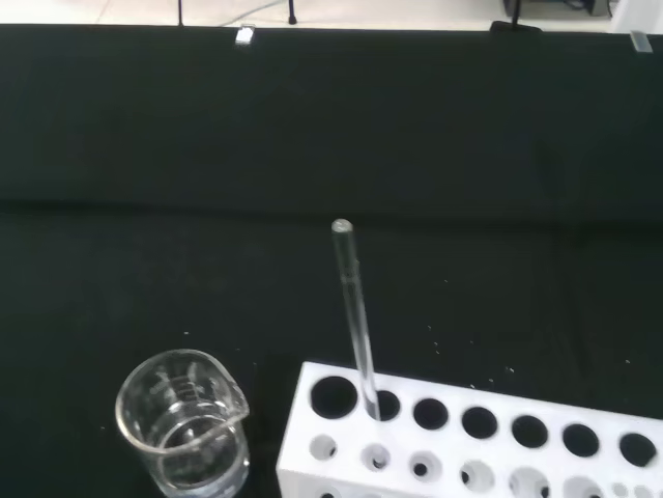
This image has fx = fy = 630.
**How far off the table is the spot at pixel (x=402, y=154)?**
About 0.0 centimeters.

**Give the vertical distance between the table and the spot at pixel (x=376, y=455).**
About 8.0 centimeters.

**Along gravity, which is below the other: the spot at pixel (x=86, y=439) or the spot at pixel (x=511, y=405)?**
The spot at pixel (x=86, y=439).

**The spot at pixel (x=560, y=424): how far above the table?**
About 8.8 centimeters.

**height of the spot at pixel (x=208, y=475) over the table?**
About 4.6 centimeters.

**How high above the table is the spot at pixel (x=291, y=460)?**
About 8.9 centimeters.

